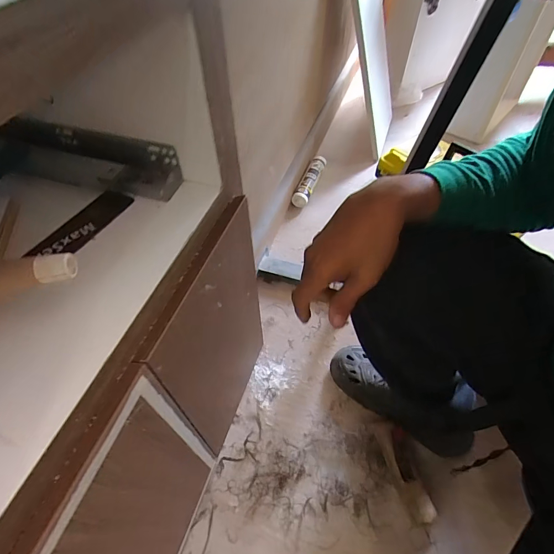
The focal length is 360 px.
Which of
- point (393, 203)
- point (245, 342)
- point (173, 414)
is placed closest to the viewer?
point (393, 203)

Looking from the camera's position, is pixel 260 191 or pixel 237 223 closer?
pixel 237 223

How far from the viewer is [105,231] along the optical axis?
0.369m

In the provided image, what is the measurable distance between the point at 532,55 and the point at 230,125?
1304mm

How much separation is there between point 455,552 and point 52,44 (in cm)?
80.0

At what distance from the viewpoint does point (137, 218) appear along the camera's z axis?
0.386m

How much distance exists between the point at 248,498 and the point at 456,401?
405 millimetres

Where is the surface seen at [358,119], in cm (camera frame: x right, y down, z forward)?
(31.0, -60.0, 135.2)

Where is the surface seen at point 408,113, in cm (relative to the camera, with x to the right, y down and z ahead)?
(49.8, -62.1, 134.8)

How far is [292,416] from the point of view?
0.742 m

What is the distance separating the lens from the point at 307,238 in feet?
3.382

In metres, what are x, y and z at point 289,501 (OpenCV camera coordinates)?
(0.022, 0.405, 0.642)

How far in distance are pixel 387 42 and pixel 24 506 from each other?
1458 mm

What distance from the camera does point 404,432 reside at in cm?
68.2

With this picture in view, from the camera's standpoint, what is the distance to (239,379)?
639 mm

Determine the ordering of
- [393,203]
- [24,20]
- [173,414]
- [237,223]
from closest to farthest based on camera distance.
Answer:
[24,20] → [393,203] → [173,414] → [237,223]

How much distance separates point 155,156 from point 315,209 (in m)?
0.727

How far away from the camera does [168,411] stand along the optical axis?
1.217ft

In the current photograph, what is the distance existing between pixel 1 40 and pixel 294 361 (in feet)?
2.400

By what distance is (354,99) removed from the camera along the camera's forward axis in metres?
1.481

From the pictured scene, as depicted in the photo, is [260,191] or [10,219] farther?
[260,191]

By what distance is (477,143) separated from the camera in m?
1.276

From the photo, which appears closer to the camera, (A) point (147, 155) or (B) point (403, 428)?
(A) point (147, 155)
